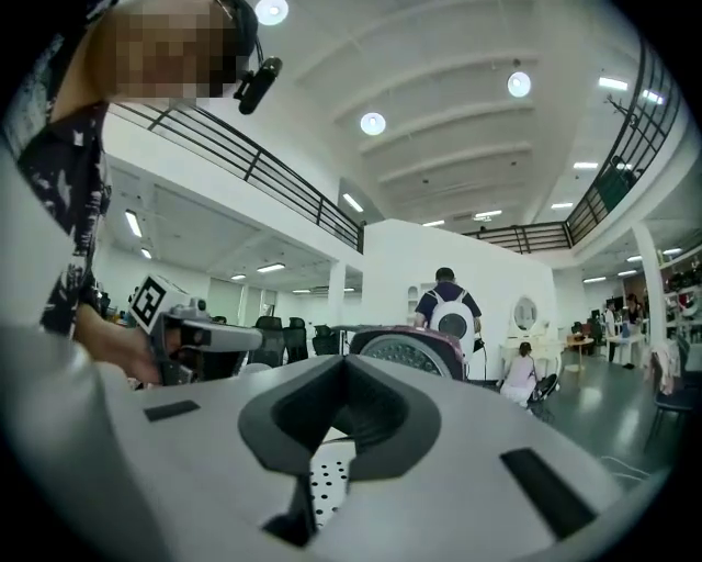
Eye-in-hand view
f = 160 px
Question: Depth comparison between point x=246, y=217 and point x=480, y=195: which is farther?
Answer: point x=480, y=195

Question: How far is point x=461, y=266 from where the picture was taken (feet)? Round it. Digits only.
Answer: 9

Question: Kindly provide the distance between point x=369, y=202 and point x=246, y=217. (Unit: feet) Round it. Digits only.
Answer: 14

Question: How far does the camera sit from point x=296, y=178 (feet)? Round it. Digits only.
Answer: 9

Question: Determine the additional camera distance of point x=369, y=202 over point x=312, y=179. (Unit: feet) Round it. Digits only.
Answer: 7

